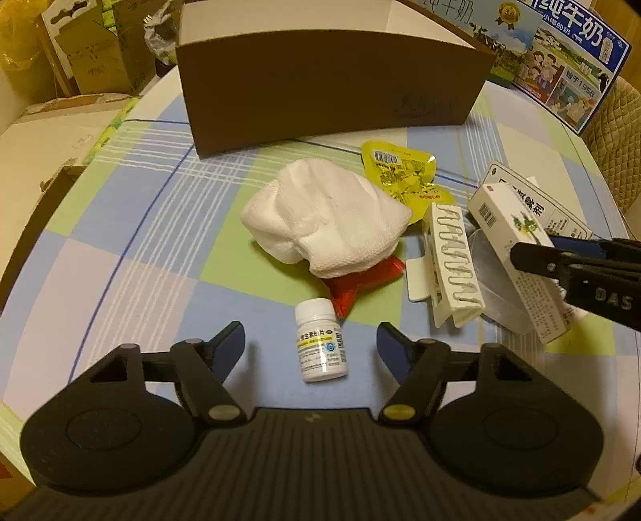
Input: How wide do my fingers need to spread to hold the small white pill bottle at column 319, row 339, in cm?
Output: approx. 2.6cm
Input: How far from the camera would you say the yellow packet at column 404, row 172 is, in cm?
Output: approx. 26.1cm
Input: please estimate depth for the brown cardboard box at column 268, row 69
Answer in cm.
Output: approx. 20.8cm
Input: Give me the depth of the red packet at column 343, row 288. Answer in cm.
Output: approx. 18.8cm
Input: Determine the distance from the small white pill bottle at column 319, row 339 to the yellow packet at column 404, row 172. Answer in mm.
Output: approx. 176mm
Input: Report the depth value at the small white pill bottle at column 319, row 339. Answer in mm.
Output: approx. 166mm
